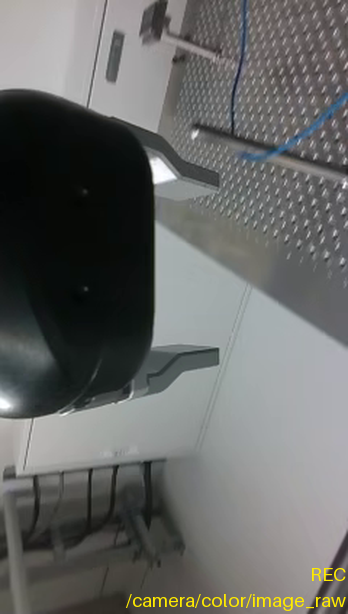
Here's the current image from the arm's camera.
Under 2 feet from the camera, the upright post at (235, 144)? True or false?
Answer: True.
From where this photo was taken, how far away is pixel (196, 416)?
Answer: About 6 feet.
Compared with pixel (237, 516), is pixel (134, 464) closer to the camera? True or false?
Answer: False.
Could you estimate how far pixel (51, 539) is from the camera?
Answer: About 6 feet.
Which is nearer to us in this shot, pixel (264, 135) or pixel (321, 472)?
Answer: Pixel (264, 135).
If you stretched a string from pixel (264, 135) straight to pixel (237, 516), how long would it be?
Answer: About 5 feet.
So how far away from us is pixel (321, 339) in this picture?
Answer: About 4 feet.
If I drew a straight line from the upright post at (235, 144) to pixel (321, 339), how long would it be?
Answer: About 3 feet.
